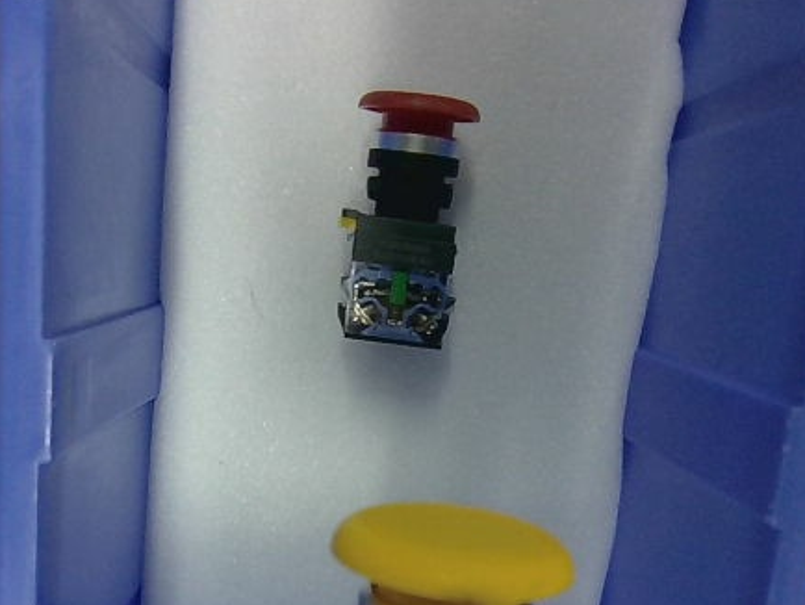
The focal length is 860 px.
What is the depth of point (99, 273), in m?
0.24
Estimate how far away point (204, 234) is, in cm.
29.9
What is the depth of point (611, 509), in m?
0.32
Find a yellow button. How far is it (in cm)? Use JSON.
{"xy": [490, 561], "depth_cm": 14.1}
